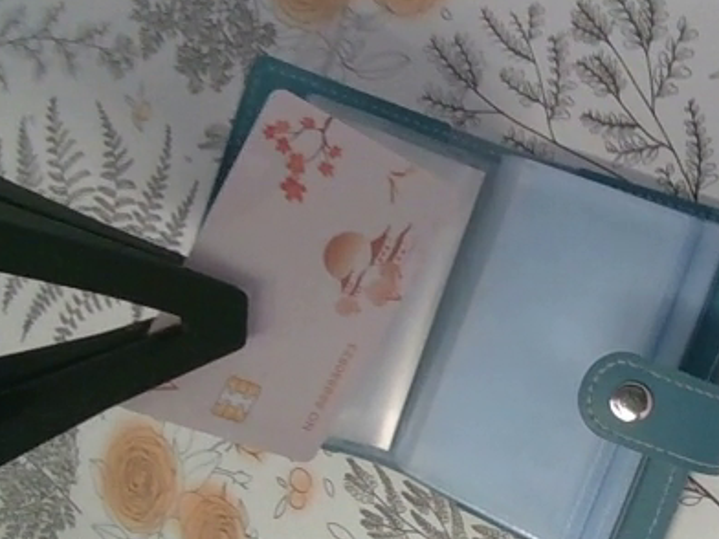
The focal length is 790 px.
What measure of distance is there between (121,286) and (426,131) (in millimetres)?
95

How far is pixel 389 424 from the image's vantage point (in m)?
0.237

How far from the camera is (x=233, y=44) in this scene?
0.309 metres

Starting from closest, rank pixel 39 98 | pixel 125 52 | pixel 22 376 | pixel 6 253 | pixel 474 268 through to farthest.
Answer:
pixel 6 253 < pixel 22 376 < pixel 474 268 < pixel 125 52 < pixel 39 98

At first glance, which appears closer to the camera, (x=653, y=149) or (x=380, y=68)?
(x=653, y=149)

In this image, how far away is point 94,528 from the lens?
0.319 metres

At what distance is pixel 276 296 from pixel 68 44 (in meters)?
0.214

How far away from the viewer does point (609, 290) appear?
0.200 meters

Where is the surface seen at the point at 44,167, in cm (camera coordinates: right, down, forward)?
(-12.8, -4.2, 36.3)

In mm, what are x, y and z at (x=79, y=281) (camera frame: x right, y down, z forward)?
(-57, 3, 178)

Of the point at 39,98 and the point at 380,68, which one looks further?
the point at 39,98

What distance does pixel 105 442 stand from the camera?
1.053 feet

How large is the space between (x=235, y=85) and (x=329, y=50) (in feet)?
0.139

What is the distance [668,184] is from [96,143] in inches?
9.25

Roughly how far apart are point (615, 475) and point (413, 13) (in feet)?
0.526

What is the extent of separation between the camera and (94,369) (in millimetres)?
188

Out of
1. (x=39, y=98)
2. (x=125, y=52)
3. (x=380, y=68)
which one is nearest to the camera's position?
(x=380, y=68)

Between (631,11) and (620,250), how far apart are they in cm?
7.2

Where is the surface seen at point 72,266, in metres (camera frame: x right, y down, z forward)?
(-0.058, 0.000, 0.176)

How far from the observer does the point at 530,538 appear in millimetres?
205

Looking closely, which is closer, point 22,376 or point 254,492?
point 22,376

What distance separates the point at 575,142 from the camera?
224 mm

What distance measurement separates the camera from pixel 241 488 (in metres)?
0.279
